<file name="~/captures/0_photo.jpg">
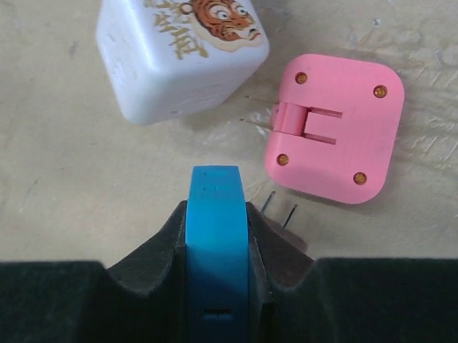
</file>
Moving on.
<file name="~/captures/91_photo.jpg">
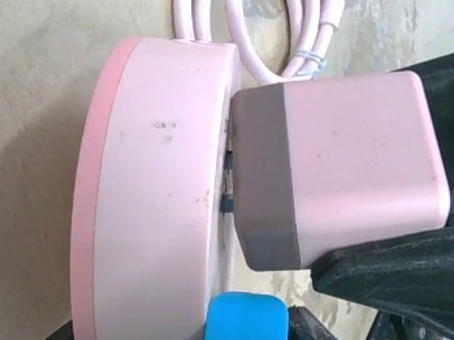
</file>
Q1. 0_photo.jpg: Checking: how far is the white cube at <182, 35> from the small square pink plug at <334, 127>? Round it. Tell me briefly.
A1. roughly 8 centimeters

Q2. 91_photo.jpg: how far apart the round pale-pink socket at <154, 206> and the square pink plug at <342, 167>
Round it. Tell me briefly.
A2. I'd say 4 centimeters.

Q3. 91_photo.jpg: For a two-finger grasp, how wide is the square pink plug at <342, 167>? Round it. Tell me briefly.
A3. Maybe 4 centimeters.

